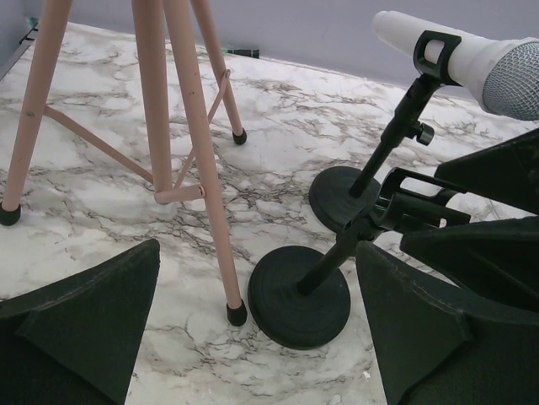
If a hook dragged the white microphone horizontally until it lined up with the picture's centre, would it move left or right?
A) right
B) left
Answer: B)
To tap the white microphone on the edge farthest from the gripper, which edge should the gripper aim for, left or right as seen by the camera?
A) right
B) left
Answer: A)
